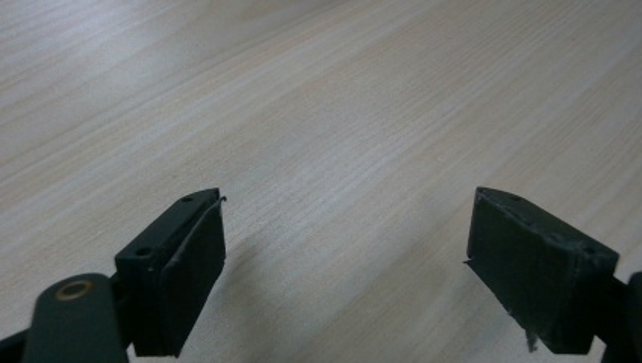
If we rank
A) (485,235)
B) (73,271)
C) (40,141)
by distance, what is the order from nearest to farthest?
1. (485,235)
2. (73,271)
3. (40,141)

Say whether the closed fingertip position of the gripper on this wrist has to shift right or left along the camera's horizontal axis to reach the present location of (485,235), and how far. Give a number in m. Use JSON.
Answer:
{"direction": "right", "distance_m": 0.035}

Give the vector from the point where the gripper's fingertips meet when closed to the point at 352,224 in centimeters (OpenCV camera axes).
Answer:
(0.2, 0.8, 0.7)

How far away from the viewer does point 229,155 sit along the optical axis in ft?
0.433

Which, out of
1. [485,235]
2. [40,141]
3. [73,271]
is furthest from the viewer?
[40,141]

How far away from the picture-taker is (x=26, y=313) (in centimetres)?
10.2

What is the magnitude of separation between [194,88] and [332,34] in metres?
0.072

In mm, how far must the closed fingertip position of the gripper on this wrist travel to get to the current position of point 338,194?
13

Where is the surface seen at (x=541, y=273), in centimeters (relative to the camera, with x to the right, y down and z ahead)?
(4.8, 2.0, 7.1)

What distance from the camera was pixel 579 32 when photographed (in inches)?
6.61

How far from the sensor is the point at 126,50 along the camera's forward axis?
0.155m

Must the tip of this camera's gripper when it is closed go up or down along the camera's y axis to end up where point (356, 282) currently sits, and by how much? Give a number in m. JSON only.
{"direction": "down", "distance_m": 0.027}

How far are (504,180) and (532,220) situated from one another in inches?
2.37

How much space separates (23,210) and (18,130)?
0.038 m

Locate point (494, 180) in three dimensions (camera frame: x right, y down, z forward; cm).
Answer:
(6.8, 0.0, 12.9)

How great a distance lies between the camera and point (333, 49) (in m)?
0.158

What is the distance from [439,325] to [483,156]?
2.74 inches

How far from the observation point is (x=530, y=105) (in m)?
0.146

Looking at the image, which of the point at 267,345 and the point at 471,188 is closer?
the point at 267,345

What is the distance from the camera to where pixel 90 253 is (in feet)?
0.371

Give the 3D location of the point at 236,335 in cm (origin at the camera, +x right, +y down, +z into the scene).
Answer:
(-2.7, 4.9, 10.3)

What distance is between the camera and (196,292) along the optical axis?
0.074 metres

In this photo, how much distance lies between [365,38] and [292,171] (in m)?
0.082

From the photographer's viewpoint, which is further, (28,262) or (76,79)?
(76,79)

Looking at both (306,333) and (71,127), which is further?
(71,127)

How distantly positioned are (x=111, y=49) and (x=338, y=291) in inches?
6.00

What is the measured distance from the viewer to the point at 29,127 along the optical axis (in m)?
0.135
